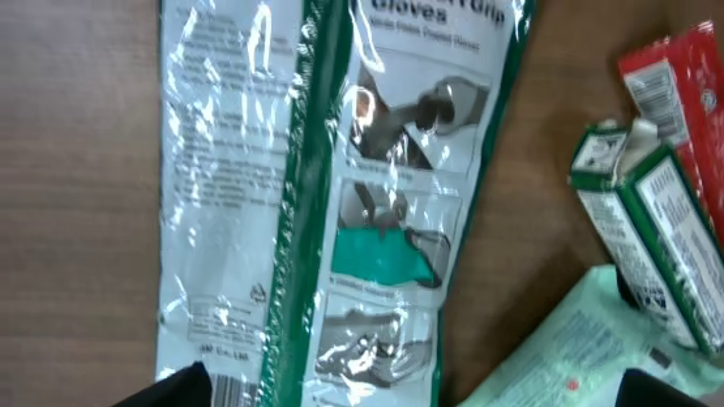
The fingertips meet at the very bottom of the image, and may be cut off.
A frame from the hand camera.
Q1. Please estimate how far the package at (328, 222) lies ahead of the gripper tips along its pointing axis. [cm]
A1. 8.4 cm

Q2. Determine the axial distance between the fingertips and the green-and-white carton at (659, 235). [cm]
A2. 7.4 cm

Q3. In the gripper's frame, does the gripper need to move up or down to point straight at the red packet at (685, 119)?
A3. Up

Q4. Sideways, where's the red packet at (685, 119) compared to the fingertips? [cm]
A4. Right by 10.4 cm

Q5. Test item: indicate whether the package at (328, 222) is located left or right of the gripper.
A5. Left

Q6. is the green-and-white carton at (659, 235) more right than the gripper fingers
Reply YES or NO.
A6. YES

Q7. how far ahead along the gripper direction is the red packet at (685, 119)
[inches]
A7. 3.7 in

